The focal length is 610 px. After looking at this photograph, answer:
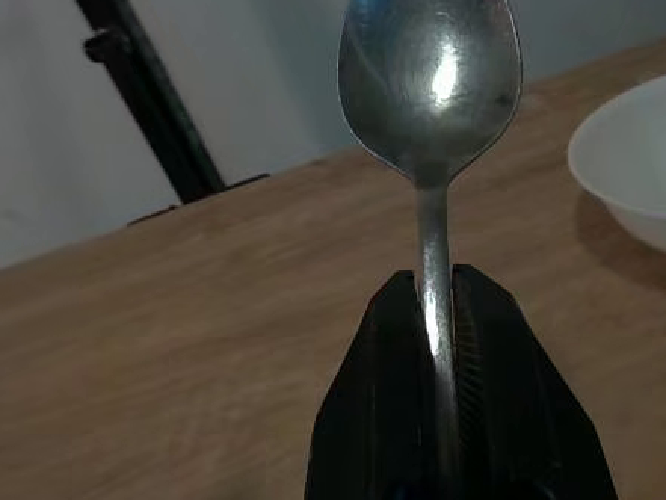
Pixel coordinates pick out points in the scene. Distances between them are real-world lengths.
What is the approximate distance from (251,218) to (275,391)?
0.252 m

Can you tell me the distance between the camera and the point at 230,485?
29.4 centimetres

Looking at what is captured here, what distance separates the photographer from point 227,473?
0.301 metres

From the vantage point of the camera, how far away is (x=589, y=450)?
68 millimetres

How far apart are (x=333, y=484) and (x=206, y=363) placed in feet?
1.108

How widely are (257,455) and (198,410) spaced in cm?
6.4

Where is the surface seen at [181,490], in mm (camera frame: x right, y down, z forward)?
(-72, 114, 303)

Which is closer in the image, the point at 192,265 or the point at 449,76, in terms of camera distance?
the point at 449,76

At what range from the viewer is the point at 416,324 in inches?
3.39

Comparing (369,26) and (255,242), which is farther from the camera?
(255,242)

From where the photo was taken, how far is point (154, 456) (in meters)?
0.332

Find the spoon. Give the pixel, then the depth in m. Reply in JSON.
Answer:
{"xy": [429, 52], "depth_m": 0.116}

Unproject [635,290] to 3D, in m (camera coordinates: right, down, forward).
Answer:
(0.148, 0.020, 0.293)

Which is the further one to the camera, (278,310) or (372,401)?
(278,310)

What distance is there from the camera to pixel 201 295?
47.4 centimetres

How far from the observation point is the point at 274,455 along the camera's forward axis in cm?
29.9

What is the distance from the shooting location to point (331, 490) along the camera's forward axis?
0.066 m

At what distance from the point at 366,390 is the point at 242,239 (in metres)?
0.468
